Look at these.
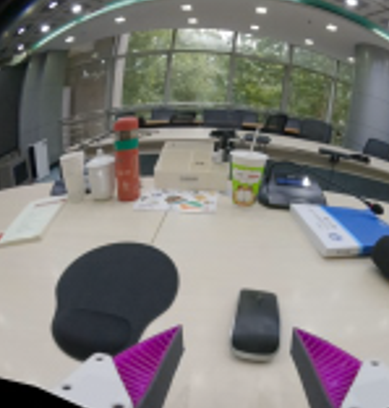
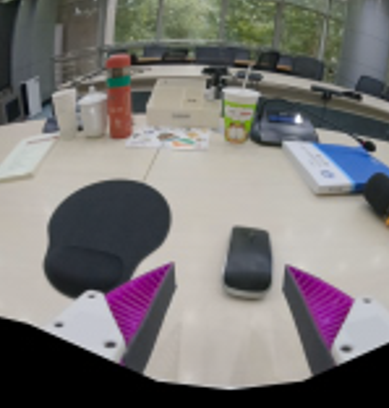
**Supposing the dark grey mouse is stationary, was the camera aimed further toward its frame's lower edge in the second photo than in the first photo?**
yes

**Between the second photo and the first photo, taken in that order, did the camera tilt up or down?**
up

